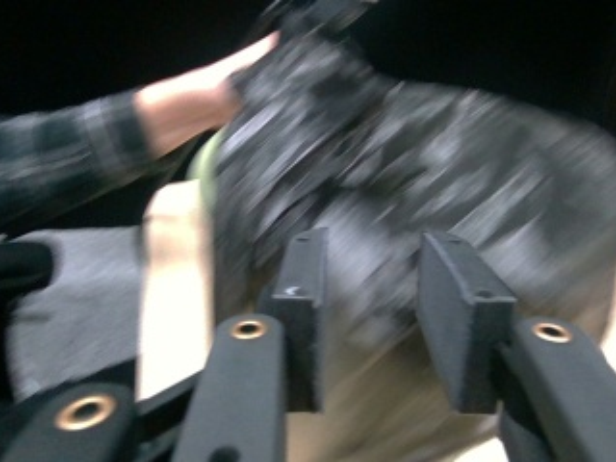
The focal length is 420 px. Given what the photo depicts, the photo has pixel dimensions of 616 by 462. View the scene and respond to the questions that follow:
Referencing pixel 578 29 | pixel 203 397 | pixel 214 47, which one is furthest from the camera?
pixel 578 29

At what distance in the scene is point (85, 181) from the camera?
1.315 feet

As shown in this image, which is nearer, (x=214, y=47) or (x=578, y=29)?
(x=214, y=47)

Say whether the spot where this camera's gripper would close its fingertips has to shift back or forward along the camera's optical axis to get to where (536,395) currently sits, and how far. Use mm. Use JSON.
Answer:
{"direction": "back", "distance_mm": 54}

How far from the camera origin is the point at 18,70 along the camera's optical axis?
105.1cm

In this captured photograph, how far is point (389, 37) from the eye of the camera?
47.34 inches

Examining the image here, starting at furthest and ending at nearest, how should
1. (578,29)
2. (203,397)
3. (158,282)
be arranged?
1. (578,29)
2. (158,282)
3. (203,397)

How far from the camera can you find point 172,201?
554mm

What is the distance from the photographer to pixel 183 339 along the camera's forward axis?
369 millimetres

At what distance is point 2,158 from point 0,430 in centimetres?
23.9

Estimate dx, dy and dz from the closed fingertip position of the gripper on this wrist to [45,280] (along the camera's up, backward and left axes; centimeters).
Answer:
(-4.4, -34.9, 29.6)

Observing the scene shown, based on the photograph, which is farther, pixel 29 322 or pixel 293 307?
pixel 29 322

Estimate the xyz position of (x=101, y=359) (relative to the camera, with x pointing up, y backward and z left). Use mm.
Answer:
(-356, -1188, 573)

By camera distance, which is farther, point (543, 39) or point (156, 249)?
point (543, 39)

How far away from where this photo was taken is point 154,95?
38.6 centimetres

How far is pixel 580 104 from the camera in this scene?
1.436m

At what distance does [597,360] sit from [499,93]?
1543 millimetres

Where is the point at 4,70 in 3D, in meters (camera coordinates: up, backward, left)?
(0.388, -1.046, 0.730)

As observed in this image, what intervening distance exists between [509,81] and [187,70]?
3.386 feet

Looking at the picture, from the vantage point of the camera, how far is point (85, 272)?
4.818 ft

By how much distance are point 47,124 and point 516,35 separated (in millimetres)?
1382

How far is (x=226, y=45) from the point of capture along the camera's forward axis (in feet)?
3.650

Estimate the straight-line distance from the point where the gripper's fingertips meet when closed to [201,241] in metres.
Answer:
0.393

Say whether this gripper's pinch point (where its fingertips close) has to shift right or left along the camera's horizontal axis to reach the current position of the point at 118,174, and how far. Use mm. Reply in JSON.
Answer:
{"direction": "left", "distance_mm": 195}

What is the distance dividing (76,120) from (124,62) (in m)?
0.814

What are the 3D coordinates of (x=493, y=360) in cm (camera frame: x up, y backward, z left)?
(-2.3, -7.2, -3.3)

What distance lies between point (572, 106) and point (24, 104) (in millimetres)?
1729
